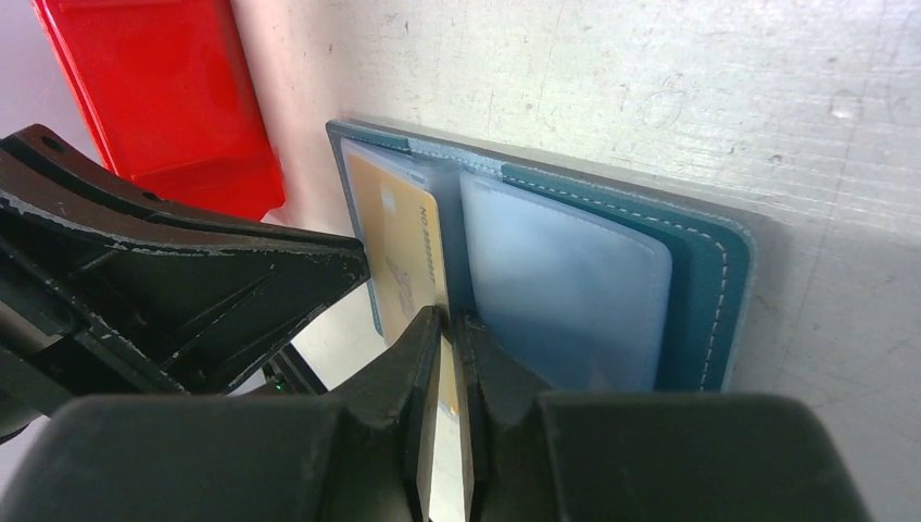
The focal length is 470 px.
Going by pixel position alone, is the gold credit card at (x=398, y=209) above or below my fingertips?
Above
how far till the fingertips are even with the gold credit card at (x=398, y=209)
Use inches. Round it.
~1 inch
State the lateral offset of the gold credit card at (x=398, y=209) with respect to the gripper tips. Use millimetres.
Left 16 millimetres
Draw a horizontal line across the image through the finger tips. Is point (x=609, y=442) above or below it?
Below
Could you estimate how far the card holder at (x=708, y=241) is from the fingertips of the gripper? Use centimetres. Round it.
~8 centimetres
